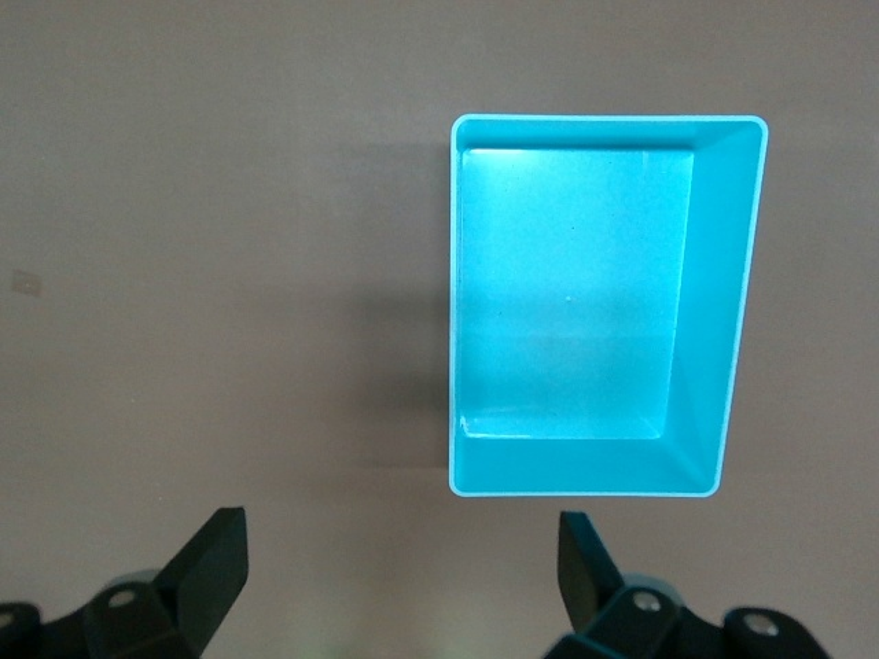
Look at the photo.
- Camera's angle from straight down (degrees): 13
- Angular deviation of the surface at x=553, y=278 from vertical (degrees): 90
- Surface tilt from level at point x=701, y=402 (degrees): 87
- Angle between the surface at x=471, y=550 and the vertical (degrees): 90
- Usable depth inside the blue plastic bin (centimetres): 9.7
